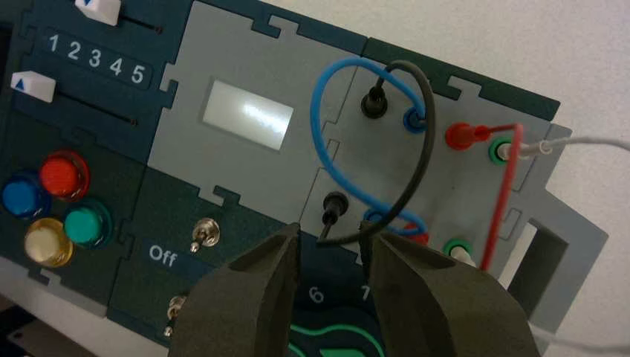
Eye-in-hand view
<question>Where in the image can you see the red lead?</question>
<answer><505, 193></answer>
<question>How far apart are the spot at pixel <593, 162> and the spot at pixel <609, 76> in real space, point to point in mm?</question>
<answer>Straight-line distance, the spot at pixel <593, 162> to the spot at pixel <609, 76>: 58 millimetres.</answer>
